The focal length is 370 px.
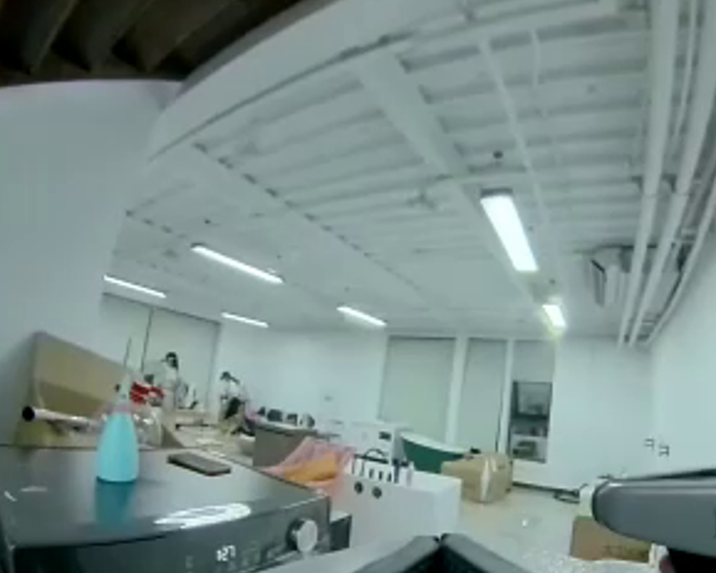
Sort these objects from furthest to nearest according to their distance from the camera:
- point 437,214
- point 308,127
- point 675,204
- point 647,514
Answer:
point 437,214
point 308,127
point 675,204
point 647,514

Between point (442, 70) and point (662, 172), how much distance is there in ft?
4.34

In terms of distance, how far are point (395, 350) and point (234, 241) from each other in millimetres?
3024

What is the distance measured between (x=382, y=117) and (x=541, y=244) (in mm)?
1994

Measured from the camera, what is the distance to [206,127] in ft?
7.08

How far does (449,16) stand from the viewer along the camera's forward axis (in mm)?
1225

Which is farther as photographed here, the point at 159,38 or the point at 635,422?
the point at 635,422

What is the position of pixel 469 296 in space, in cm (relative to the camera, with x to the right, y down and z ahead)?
(159.8, 12.3, 517.2)

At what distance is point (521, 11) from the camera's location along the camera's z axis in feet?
3.50

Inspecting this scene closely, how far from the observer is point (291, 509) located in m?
0.65

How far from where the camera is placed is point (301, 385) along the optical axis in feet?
20.20

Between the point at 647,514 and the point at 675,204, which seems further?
the point at 675,204

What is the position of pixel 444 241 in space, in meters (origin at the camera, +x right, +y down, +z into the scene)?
(0.873, -0.471, 3.722)

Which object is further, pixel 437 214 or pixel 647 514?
pixel 437 214

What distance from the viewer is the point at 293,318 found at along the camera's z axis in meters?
6.32

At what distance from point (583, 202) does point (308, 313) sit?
4.66 metres

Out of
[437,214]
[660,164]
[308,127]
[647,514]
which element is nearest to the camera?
[647,514]

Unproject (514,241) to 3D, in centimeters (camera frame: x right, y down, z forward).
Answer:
(114.8, -35.8, 260.0)

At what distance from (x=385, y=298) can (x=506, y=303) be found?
1.82 metres

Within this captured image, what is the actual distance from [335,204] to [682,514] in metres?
3.49

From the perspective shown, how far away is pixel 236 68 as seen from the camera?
1671mm

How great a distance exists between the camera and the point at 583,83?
5.061 ft

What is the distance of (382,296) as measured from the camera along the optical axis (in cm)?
557.8
